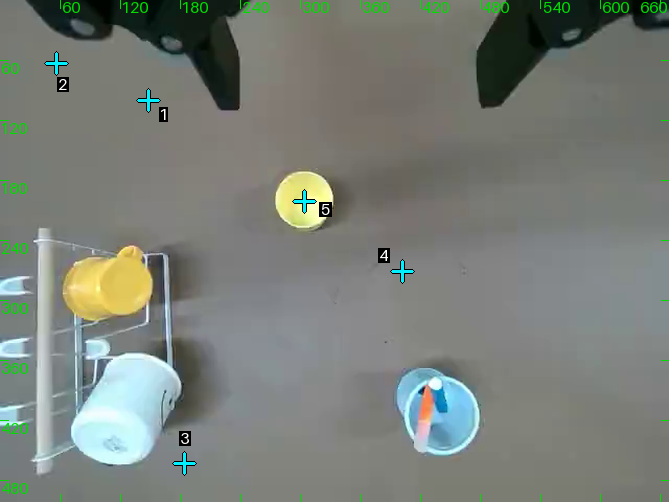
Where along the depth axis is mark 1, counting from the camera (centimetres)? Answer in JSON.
{"result_cm": 63.9}
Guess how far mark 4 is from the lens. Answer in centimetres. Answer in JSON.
{"result_cm": 60.4}
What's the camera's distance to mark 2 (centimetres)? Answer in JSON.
{"result_cm": 64.6}
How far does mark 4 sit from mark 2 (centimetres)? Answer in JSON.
{"result_cm": 64.3}
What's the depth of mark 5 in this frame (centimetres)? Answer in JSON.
{"result_cm": 54.3}
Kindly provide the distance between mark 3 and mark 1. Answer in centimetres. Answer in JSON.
{"result_cm": 54.6}
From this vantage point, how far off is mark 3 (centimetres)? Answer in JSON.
{"result_cm": 55.6}
